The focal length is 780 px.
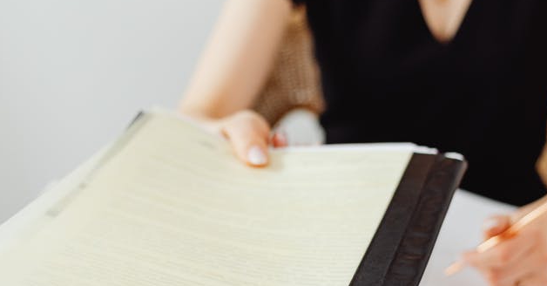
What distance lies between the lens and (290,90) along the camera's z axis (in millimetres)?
1326

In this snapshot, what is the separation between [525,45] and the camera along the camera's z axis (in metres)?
1.15

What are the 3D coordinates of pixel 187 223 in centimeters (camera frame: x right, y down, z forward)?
(-7, 7, 64)

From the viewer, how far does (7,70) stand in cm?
183

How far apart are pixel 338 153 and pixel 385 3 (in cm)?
45

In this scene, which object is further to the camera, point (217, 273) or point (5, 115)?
point (5, 115)

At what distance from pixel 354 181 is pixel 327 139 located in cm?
57

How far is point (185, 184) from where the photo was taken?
0.72 metres

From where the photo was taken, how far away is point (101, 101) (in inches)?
71.4

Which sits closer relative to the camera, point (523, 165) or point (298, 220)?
point (298, 220)

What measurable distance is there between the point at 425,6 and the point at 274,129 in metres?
0.33

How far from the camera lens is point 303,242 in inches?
24.8

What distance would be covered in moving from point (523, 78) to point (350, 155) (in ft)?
1.70

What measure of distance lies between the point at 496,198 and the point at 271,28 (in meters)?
0.44

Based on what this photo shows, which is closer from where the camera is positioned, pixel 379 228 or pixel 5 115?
pixel 379 228

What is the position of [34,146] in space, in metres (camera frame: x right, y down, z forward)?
(-0.58, 0.01, 1.92)

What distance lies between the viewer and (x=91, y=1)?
5.57ft

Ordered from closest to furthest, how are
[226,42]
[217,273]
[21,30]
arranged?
[217,273] < [226,42] < [21,30]

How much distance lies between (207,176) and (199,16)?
0.96m

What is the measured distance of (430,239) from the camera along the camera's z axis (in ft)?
1.95

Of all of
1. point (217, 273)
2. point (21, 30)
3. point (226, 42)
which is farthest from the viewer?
point (21, 30)

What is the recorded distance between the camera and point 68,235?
61cm

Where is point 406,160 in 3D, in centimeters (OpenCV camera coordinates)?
(12, 2, 72)
